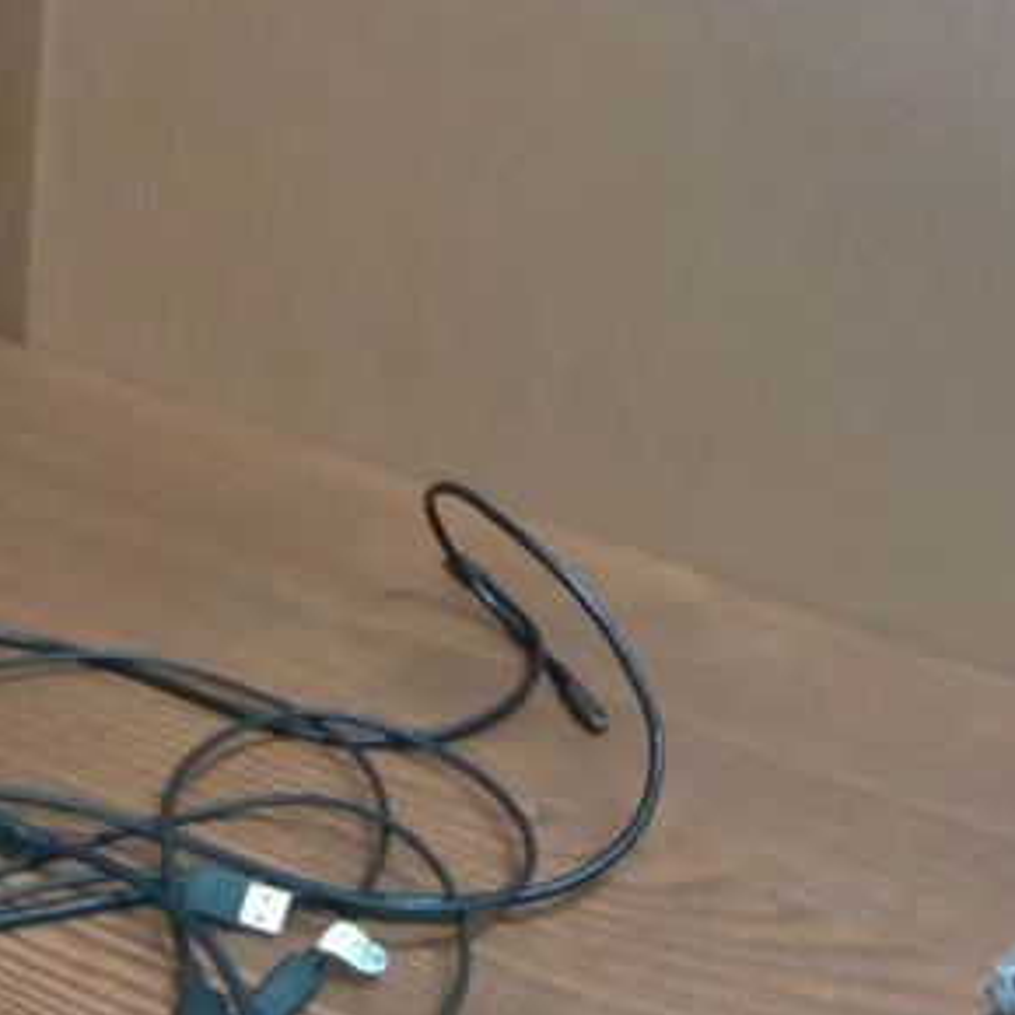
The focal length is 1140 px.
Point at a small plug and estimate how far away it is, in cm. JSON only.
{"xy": [225, 897], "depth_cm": 33.1}
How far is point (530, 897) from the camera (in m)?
0.362
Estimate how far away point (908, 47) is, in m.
0.501
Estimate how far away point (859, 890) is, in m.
0.408
